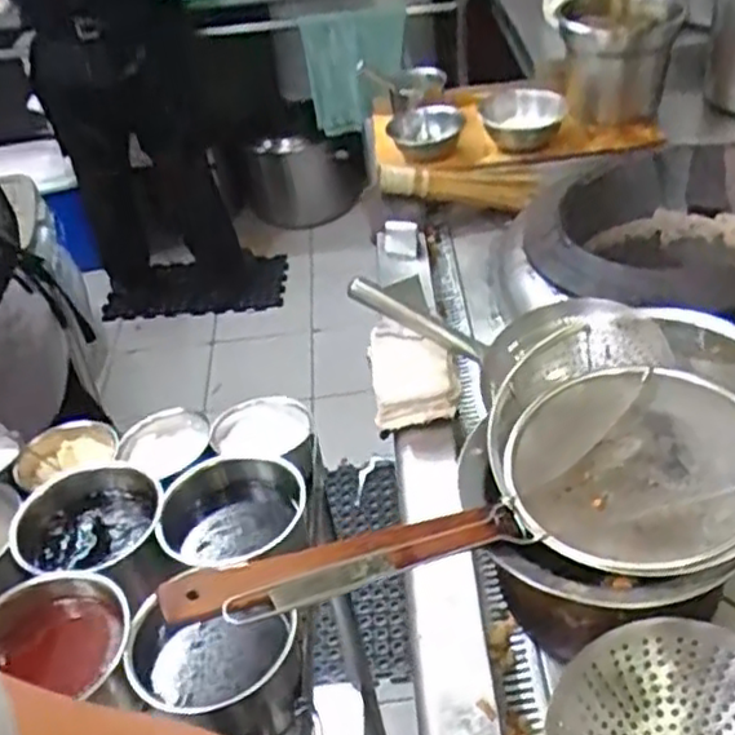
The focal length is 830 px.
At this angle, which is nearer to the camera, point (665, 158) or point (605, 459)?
point (605, 459)

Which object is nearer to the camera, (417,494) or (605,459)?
(605,459)

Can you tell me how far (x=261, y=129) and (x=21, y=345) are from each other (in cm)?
140.4

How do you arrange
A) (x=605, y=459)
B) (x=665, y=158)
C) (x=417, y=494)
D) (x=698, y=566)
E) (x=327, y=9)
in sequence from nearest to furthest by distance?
(x=698, y=566) → (x=605, y=459) → (x=417, y=494) → (x=665, y=158) → (x=327, y=9)

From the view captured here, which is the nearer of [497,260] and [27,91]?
[497,260]

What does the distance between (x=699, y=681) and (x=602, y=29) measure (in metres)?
1.141

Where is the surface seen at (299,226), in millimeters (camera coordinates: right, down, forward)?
(-221, -456, 2711)

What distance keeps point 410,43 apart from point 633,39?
3.000 ft

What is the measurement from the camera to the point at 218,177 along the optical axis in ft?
8.655

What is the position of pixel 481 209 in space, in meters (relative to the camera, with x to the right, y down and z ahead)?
(0.198, -0.274, 1.441)

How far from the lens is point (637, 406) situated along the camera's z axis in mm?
837

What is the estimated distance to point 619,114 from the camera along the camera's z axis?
150.0cm

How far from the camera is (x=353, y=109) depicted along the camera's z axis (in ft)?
7.826

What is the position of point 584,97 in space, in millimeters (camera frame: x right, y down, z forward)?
(391, -486, 1490)

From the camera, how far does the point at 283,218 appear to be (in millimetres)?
2710

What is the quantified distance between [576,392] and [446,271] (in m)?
0.548

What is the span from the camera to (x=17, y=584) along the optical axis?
2.702 feet

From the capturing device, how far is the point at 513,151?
1.477 m

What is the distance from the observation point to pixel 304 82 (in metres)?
2.313

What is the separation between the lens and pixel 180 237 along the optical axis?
9.220ft

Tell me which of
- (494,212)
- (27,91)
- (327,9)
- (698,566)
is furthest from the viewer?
(27,91)

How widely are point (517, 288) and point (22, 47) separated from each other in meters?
1.661

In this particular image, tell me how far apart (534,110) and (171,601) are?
1142 millimetres
